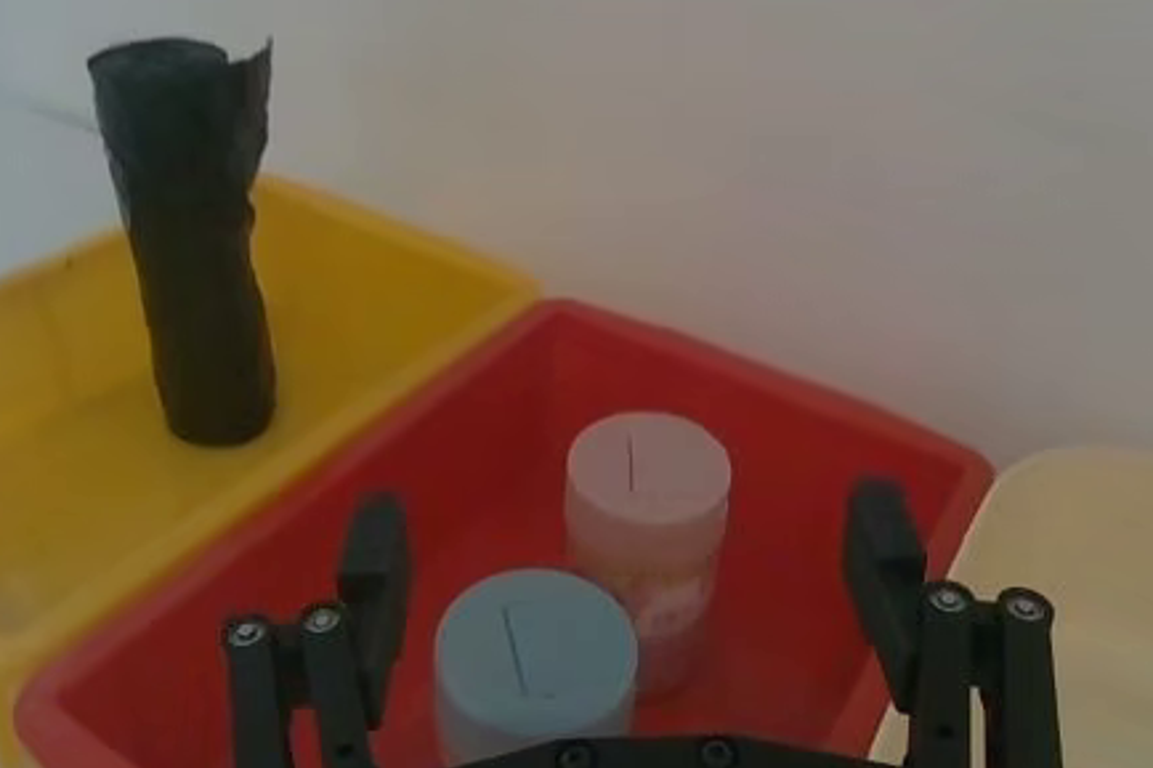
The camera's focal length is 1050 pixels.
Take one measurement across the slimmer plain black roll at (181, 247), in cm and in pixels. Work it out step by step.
Actual span ≈ 16.2 cm
Edges: (178, 38), (185, 439)
Span in the image = √((185 - 178)² + (439 - 38)²) = 401 px
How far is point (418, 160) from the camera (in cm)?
54.6
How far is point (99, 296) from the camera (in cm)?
44.5
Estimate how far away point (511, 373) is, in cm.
39.8
